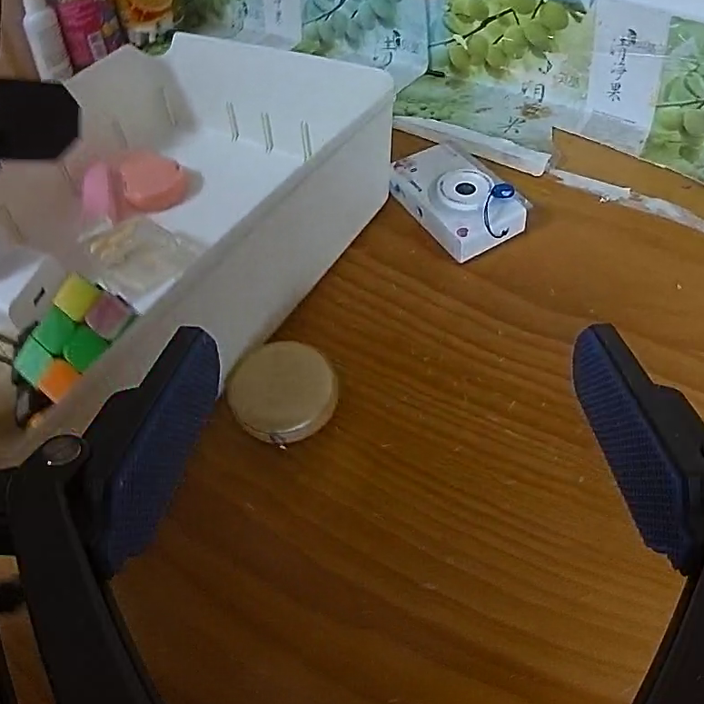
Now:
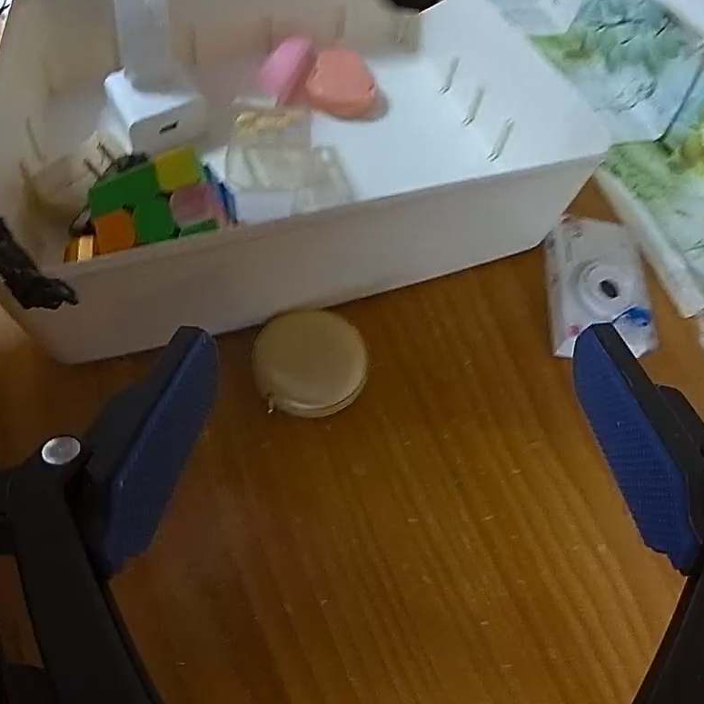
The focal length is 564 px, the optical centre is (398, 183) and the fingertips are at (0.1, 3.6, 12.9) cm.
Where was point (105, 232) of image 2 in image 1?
[50, 386]
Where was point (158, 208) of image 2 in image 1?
[82, 336]
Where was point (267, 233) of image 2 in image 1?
[173, 302]
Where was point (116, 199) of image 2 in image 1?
[43, 356]
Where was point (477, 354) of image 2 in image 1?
[403, 301]
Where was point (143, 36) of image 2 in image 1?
out of view
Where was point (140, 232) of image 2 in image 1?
[78, 364]
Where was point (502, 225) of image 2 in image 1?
[351, 200]
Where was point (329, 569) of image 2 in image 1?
[434, 533]
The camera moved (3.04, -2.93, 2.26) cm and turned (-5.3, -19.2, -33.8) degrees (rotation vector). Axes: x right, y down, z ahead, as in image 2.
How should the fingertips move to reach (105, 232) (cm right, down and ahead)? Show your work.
Same point in image 1: (50, 386)
Lens distortion: too large to triangulate
Depth by eye ≈ 21.4 cm
Right of the camera ≈ -12.3 cm
Down from the camera ≈ 2.1 cm
From the fingertips = (right, down, depth) - fingertips = (-12.3, 2.1, 21.4) - (0.1, 3.6, 12.9) = (-12.4, -1.5, 8.5) cm
If I closed now, would that point be between the fingertips? no
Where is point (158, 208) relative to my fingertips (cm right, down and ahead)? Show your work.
Same point in image 1: (82, 336)
Lens distortion: too large to triangulate
Depth by eye ≈ 21.9 cm
Right of the camera ≈ -10.0 cm
Down from the camera ≈ 1.1 cm
From the fingertips = (right, down, depth) - fingertips = (-10.0, 1.1, 21.9) - (0.1, 3.6, 12.9) = (-10.1, -2.5, 9.0) cm
If I closed now, would that point be between the fingertips? no
